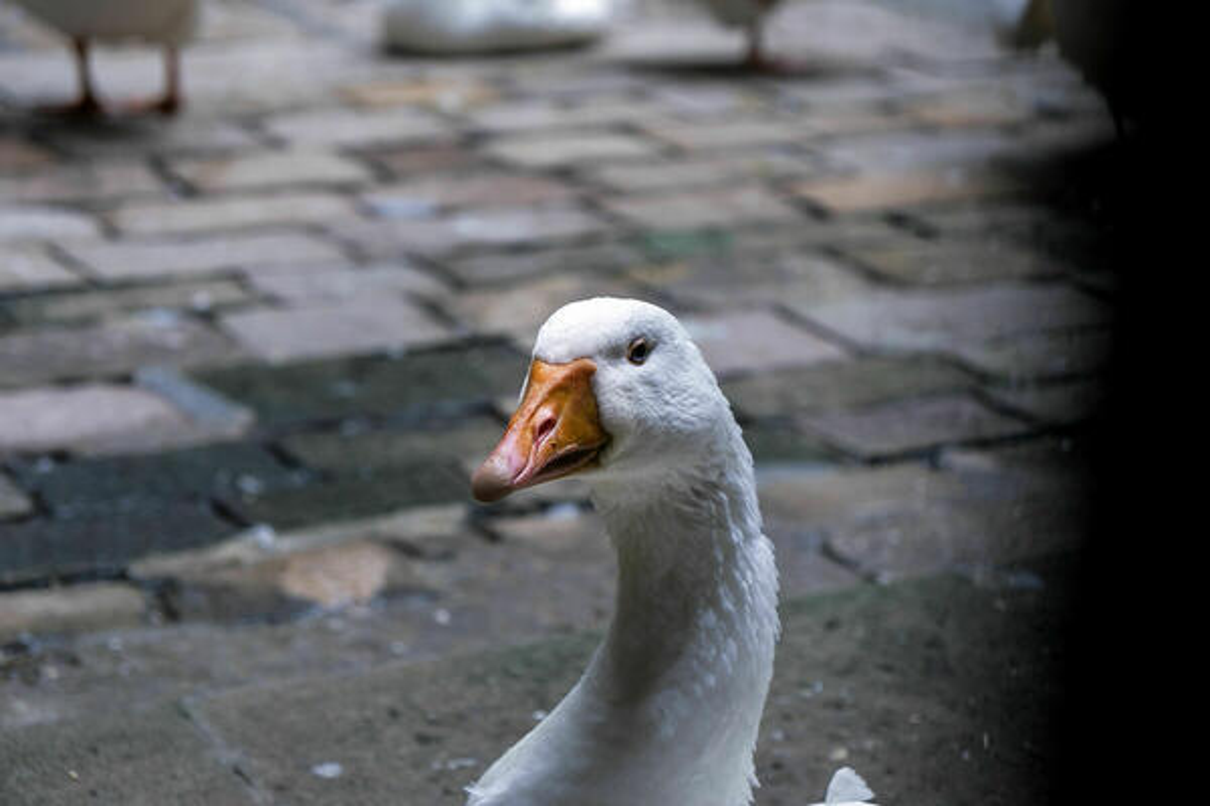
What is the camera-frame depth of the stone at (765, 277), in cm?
261.5
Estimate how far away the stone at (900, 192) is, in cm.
297.2
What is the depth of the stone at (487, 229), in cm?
277.9
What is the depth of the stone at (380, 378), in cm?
228.6
